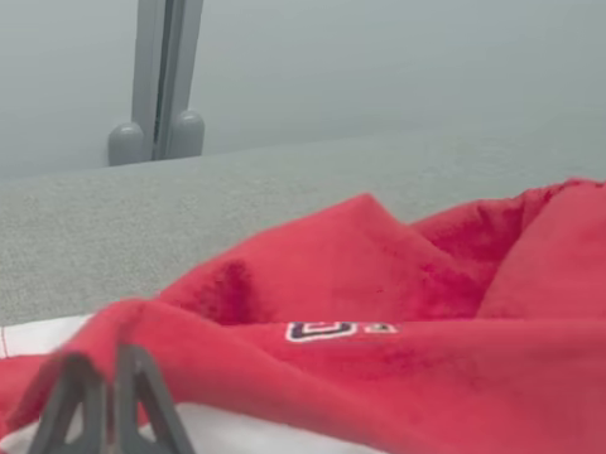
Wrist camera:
Of the point at column 58, row 264 and the point at column 498, row 395, the one with the larger depth is the point at column 58, row 264.
In camera coordinates, the point at column 467, row 197 has a depth of 392 mm.
The estimated distance from the point at column 498, row 395 to the point at column 312, row 334 is 44 mm.
Of the point at column 48, row 256 and the point at column 494, row 159, the lower depth value goes to the point at column 48, row 256.
A straight line from the point at column 494, row 159 to the point at column 48, row 256 would be 298 mm long.
The depth at the point at column 312, row 334 is 144 mm.
